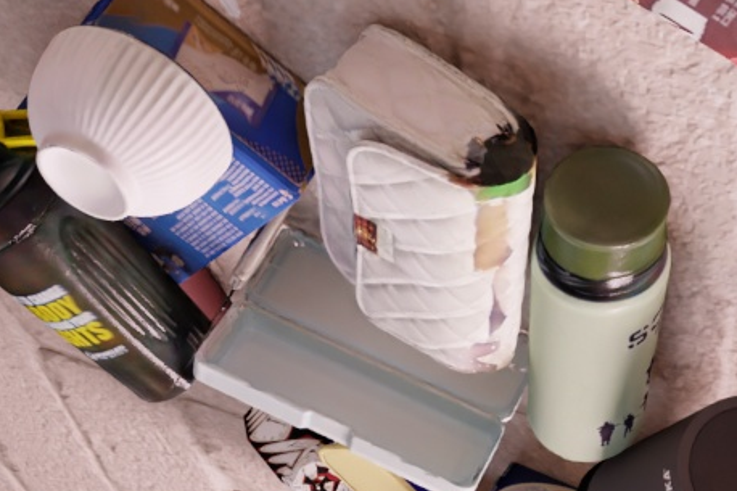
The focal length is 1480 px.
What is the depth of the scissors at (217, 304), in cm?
91.2
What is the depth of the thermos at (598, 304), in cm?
85.1
